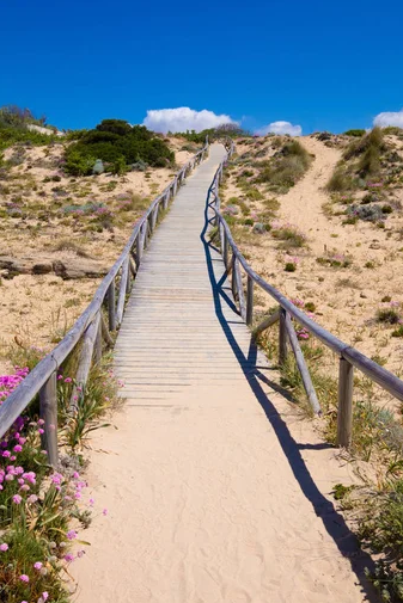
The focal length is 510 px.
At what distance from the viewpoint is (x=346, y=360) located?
437 centimetres

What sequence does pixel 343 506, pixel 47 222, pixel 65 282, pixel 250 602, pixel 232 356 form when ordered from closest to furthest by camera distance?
pixel 250 602, pixel 343 506, pixel 232 356, pixel 65 282, pixel 47 222

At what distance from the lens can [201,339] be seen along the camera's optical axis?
7.79 meters

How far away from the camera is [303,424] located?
5107 mm

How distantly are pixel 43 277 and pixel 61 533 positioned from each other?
1011cm

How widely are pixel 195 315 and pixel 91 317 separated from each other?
11.7ft

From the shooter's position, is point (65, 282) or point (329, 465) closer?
point (329, 465)

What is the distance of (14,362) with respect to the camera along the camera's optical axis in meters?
6.88

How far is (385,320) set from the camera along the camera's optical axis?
33.8ft

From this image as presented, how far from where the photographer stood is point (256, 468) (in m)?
4.31

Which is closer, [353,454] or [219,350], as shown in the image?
[353,454]

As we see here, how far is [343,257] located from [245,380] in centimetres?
1018

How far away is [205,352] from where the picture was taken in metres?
7.26

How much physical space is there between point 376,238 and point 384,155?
39.7 ft

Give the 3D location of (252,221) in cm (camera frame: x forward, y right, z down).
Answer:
(1946, 197, -308)

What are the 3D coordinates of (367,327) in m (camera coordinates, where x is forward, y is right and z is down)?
(9.98, 3.27, 0.52)

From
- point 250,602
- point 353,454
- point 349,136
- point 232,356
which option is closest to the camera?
point 250,602

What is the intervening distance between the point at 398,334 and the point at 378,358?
62.5 inches

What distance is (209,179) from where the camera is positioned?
88.8ft

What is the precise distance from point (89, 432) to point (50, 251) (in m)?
10.8

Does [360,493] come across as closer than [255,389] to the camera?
Yes

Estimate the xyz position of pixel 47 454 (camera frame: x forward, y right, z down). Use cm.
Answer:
(369, -112, 111)

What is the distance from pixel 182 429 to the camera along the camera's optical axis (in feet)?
16.5
